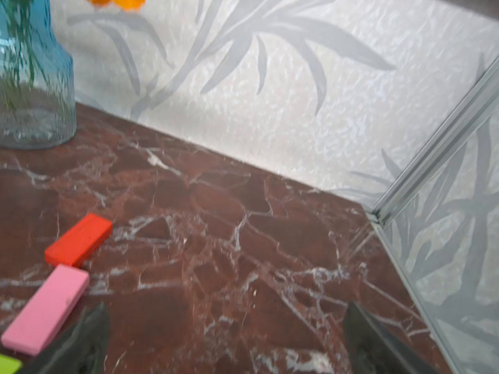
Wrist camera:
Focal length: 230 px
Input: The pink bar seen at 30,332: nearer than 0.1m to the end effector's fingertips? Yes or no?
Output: No
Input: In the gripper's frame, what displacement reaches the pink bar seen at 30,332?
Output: 0.147m to the left, 0.087m down, 0.045m forward
